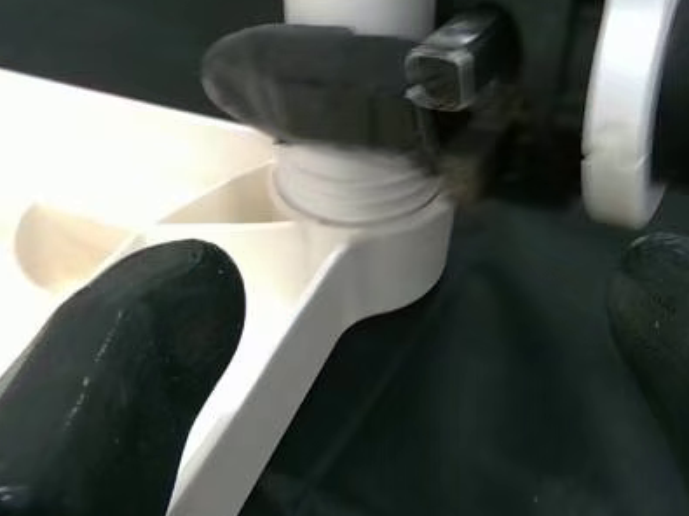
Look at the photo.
Please report the distance between the lens and the spot at [142, 476]. Measure in millimetres. Return JSON. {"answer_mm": 72}
Tell me how far it is between the spot at [321, 300] and the spot at [621, 504]. Measure in millimetres. Return JSON. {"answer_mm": 89}
whether the spot at [321, 300] is farther from the viewer than the spot at [154, 488]
Return JSON. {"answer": true}
How long would a straight line from the spot at [494, 454] to the spot at [136, 438] be? Measure in millimetres. Return JSON. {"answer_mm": 136}
